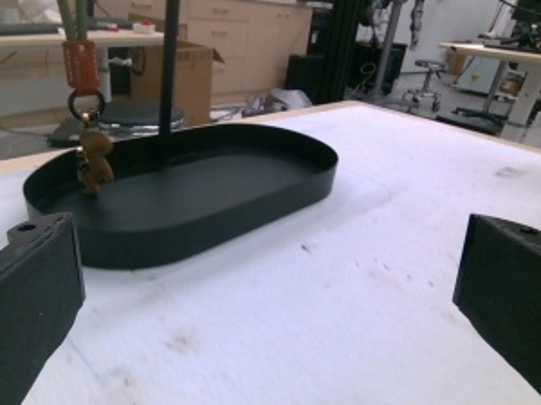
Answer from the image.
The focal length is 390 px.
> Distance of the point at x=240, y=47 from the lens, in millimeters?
Around 2845 mm.
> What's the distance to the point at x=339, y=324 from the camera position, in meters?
Depth: 0.233 m.
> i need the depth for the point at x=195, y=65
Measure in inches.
About 86.9 in.
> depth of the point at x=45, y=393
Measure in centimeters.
Maybe 16.3 cm.
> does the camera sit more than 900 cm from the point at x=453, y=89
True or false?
false
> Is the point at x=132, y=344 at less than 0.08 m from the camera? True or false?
false
